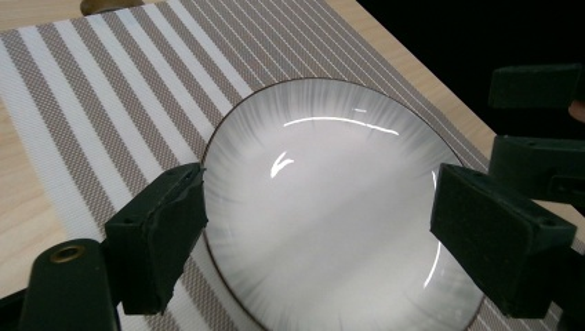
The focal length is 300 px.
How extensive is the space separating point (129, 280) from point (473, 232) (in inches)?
3.42

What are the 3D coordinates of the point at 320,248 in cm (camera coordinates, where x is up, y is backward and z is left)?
(-5.3, -19.1, -1.8)

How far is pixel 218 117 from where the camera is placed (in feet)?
0.726

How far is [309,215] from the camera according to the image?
0.201 metres

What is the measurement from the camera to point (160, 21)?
0.844 ft

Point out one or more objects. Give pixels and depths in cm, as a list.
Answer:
- plate (331, 207): 20.8 cm

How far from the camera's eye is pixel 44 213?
0.163 metres

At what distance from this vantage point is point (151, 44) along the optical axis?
0.242 metres

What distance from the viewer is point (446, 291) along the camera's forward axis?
0.181 m

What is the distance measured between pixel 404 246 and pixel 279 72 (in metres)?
0.172

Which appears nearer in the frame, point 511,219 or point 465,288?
point 511,219

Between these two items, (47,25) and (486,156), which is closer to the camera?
(47,25)

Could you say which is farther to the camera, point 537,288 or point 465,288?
point 465,288

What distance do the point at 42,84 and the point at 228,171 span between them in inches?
5.64

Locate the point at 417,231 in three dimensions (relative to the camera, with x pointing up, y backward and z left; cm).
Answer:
(-4.7, -21.4, -8.9)

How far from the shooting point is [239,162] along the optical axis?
0.192 m

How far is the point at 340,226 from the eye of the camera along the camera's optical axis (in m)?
0.202
